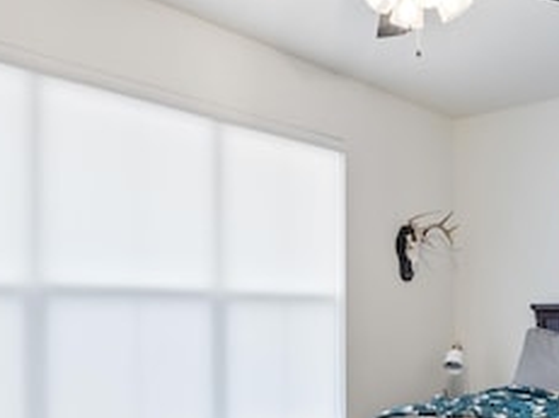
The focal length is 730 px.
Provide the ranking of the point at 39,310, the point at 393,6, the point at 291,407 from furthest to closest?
1. the point at 291,407
2. the point at 39,310
3. the point at 393,6

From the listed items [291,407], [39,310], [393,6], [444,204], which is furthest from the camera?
[444,204]

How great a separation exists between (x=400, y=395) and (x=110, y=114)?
236cm

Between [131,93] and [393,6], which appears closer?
[393,6]

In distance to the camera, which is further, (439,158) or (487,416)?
(439,158)

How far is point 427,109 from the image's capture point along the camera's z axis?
15.8 ft

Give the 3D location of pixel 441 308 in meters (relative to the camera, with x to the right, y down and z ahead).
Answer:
(1.09, 0.66, 4.71)

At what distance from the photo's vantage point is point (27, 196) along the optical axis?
3010 millimetres

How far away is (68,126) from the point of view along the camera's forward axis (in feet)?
10.3

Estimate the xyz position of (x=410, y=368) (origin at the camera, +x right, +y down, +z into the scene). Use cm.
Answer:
(83, 101, 444)

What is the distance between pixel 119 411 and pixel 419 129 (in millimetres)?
2664

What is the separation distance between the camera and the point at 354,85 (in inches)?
170

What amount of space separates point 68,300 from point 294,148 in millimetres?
1491

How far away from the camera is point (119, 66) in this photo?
329 cm

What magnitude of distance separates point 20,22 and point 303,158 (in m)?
1.55

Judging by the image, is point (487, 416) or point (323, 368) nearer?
point (487, 416)

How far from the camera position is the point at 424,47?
12.4ft

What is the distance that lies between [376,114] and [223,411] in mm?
2011

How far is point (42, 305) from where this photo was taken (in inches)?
118

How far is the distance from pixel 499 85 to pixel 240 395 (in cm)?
235

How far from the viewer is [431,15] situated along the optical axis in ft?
11.3

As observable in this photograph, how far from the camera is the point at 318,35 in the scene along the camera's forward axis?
3696mm

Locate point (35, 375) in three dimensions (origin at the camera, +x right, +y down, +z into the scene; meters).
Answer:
(-0.93, 0.66, 2.92)
